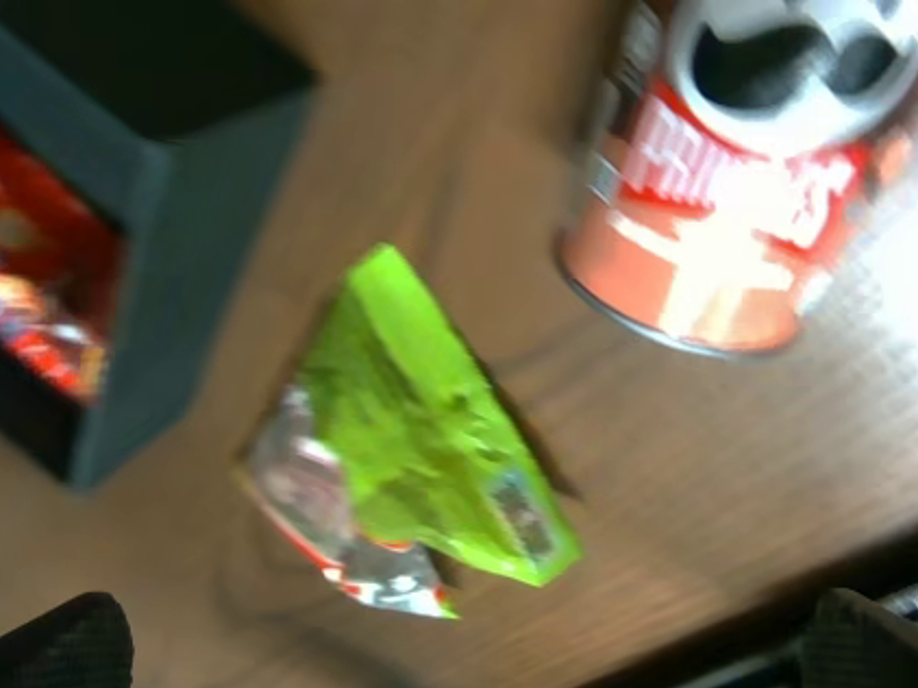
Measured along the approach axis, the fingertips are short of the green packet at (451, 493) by 150mm.
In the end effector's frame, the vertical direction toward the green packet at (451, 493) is down.
